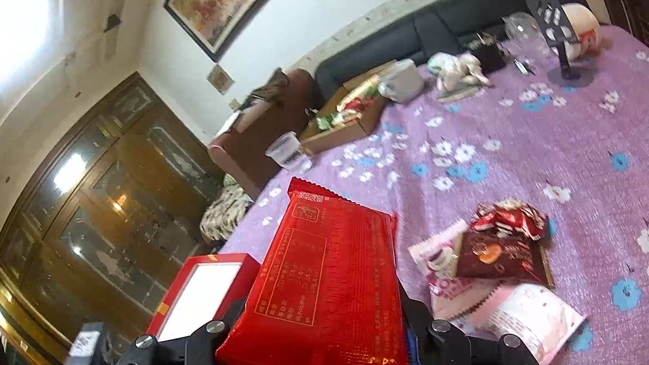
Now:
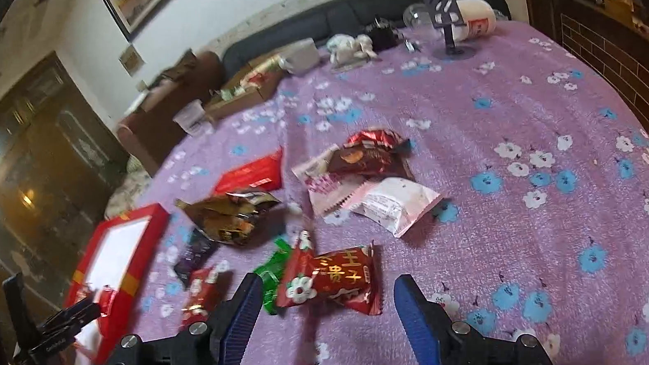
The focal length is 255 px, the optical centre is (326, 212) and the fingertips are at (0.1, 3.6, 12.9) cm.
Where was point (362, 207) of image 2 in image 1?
[493, 328]
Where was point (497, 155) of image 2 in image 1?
[640, 250]
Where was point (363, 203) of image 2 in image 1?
[496, 326]
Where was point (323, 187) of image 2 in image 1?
[450, 291]
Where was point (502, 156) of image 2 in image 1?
[644, 252]
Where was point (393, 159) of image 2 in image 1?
[533, 256]
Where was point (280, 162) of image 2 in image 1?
[395, 237]
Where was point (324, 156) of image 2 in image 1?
[450, 238]
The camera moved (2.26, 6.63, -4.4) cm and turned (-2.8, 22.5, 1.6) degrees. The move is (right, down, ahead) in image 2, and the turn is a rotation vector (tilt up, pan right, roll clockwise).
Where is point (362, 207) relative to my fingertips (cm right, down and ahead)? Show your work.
Match in image 1: (493, 328)
Lens distortion: too large to triangulate
Estimated depth ≈ 19.7 cm
Right of the camera = (x − centre x) × depth / focal length = (362 − 326) × 19.7 / 255 = 2.8 cm
Down from the camera = (y − centre y) × depth / focal length = (207 − 212) × 19.7 / 255 = -0.4 cm
From the fingertips = (right, down, depth) − fingertips = (2.8, -0.4, 19.7) − (0.1, 3.6, 12.9) = (2.7, -4.0, 6.8) cm
Between the fingers? no
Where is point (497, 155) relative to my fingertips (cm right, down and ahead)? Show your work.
Match in image 1: (640, 250)
Lens distortion: too large to triangulate
Estimated depth ≈ 18.6 cm
Right of the camera ≈ 15.3 cm
Down from the camera ≈ -5.1 cm
From the fingertips = (right, down, depth) − fingertips = (15.3, -5.1, 18.6) − (0.1, 3.6, 12.9) = (15.2, -8.7, 5.7) cm
Between the fingers? no
